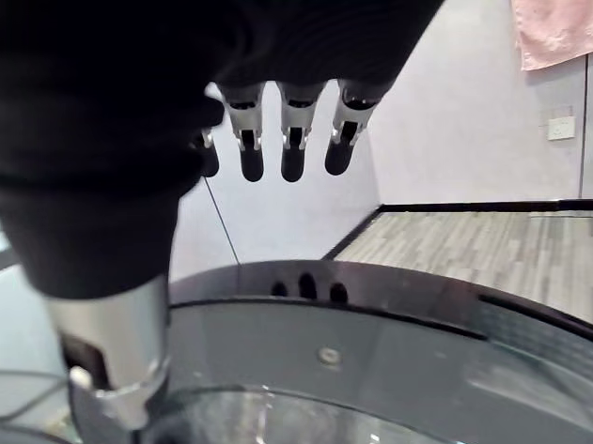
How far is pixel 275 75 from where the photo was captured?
75mm

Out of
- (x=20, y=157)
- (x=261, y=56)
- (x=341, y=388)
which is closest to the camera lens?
(x=20, y=157)

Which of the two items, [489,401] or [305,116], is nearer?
[489,401]

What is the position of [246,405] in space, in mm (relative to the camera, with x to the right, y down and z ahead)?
(-22, 81, 125)

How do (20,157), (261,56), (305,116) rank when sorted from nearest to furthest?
1. (20,157)
2. (261,56)
3. (305,116)

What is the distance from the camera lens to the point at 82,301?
0.189ft

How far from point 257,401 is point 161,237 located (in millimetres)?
95

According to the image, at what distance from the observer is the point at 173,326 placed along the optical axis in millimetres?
114

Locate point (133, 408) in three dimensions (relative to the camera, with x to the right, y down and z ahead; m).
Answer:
(-0.042, 0.049, 0.073)

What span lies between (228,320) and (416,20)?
10.4 centimetres

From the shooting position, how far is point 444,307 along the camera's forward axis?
0.292ft

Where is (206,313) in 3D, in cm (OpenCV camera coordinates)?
(-3.4, 3.4, 10.7)

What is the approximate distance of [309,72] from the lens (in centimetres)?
7.6

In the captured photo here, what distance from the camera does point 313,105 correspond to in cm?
14.8

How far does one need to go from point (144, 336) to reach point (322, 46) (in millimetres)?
79

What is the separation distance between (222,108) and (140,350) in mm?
59

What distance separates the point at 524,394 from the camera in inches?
3.35

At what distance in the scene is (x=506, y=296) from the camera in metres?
0.093

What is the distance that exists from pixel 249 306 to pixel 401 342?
0.051m

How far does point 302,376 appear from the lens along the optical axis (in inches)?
4.17

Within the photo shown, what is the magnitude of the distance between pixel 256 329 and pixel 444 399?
0.066 metres

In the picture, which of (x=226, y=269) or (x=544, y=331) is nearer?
(x=544, y=331)

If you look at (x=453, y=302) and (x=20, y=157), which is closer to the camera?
(x=20, y=157)
